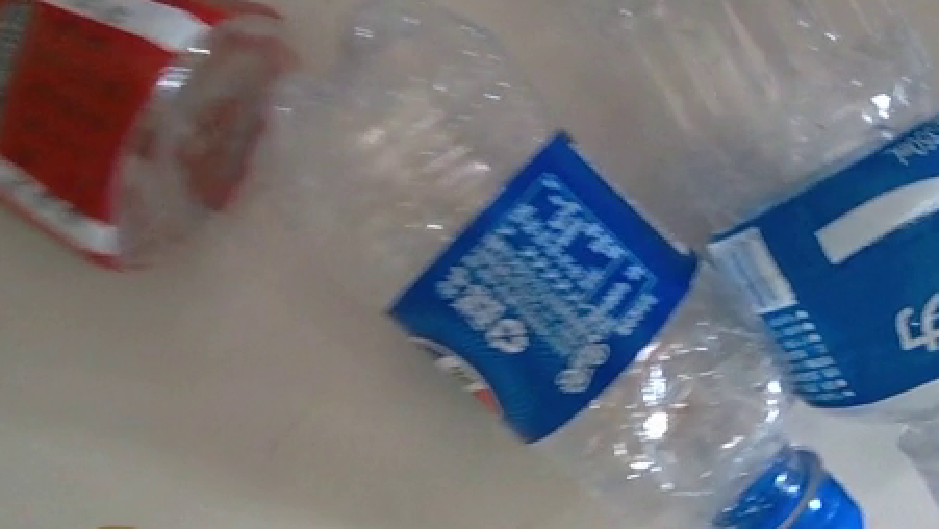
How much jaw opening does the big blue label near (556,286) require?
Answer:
around 0.049 m
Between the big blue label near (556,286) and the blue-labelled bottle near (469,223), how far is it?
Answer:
around 0.020 m
